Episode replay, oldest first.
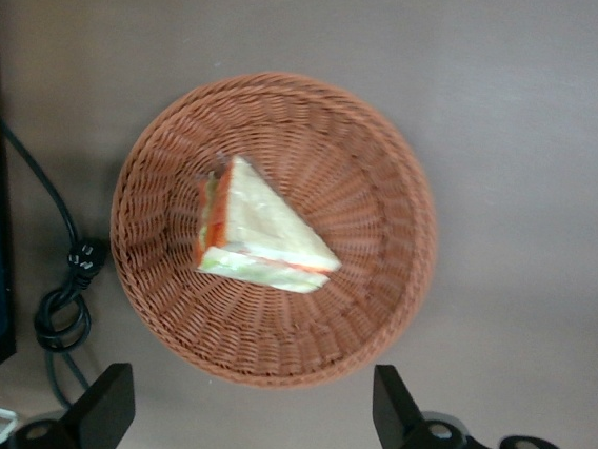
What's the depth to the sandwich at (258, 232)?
31.2 centimetres, roughly.
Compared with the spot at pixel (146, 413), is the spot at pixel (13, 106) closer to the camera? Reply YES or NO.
YES
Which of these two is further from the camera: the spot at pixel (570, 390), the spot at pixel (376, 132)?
Looks like the spot at pixel (570, 390).
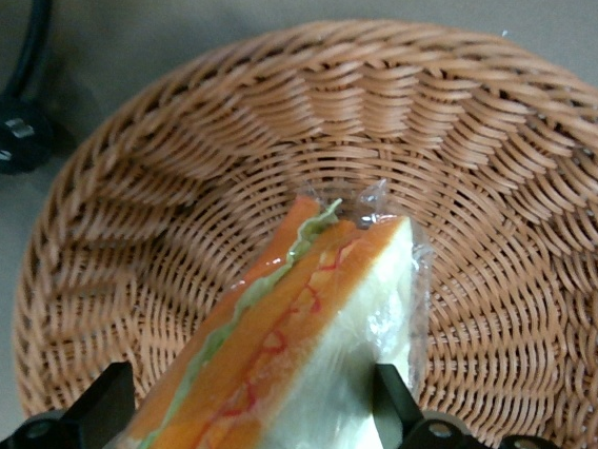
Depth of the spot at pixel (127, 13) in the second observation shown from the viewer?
It's roughly 19.8 centimetres from the lens.
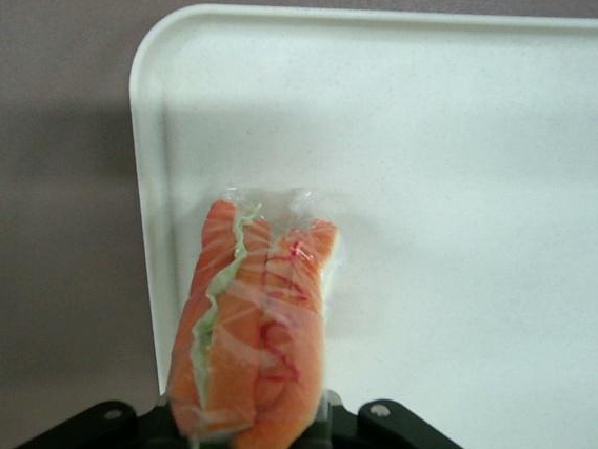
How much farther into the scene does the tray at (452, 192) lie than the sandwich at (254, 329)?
I'd say 8.8 centimetres.
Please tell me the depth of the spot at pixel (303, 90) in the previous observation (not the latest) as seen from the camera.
Somewhere near 15.8 centimetres.
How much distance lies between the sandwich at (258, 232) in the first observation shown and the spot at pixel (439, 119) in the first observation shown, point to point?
Roughly 20.6 centimetres.
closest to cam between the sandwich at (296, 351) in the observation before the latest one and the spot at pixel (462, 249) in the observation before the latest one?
Going with the sandwich at (296, 351) in the observation before the latest one.
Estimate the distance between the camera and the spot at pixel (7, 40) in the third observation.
The camera is 16.9 centimetres from the spot at pixel (7, 40) in the third observation.
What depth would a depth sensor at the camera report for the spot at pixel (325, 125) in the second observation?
18.1 centimetres, roughly.
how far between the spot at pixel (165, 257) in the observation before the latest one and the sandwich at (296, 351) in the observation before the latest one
Somewhere around 10.8 centimetres.
